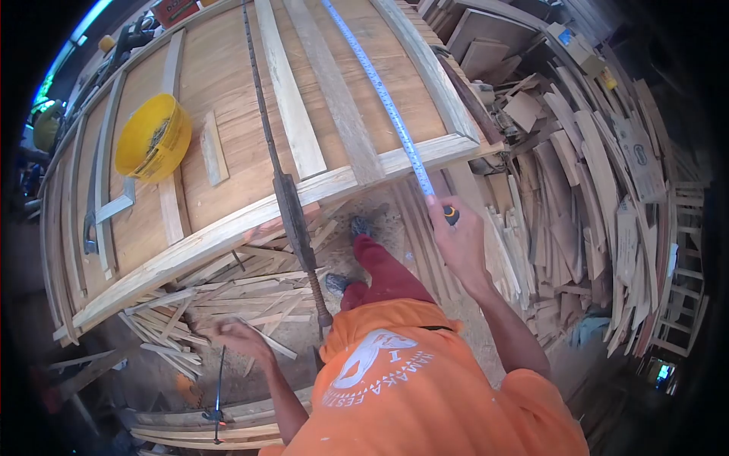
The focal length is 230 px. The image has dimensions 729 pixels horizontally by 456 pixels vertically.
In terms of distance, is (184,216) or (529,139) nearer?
(184,216)

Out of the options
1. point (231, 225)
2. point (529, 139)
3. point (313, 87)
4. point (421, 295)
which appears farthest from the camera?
point (529, 139)

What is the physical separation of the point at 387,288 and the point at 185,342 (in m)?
1.72

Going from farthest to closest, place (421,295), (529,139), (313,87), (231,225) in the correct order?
(529,139) → (421,295) → (313,87) → (231,225)

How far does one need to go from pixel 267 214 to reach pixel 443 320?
0.41 metres

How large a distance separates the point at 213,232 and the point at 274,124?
0.23m

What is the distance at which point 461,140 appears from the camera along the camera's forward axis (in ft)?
1.26

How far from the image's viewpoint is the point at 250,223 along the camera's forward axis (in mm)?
340

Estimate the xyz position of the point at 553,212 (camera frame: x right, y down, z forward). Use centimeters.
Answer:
(125.6, -20.1, 116.4)

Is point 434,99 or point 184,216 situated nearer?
point 184,216

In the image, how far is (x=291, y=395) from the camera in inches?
16.81

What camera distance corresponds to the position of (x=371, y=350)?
334 mm

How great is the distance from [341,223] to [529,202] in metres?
1.42

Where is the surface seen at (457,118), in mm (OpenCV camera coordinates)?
(183, -245, 388)

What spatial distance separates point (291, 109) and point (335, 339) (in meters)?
0.47

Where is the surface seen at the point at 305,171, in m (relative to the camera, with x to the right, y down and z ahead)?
(-0.096, -0.115, 0.359)

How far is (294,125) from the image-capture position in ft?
1.16

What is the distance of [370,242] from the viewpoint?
124.7 cm

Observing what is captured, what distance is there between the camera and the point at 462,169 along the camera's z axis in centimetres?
119.5

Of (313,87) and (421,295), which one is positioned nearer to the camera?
(313,87)

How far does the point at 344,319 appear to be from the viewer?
0.52 meters

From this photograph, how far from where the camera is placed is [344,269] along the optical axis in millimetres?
1470

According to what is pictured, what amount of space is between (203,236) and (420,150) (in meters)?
0.41
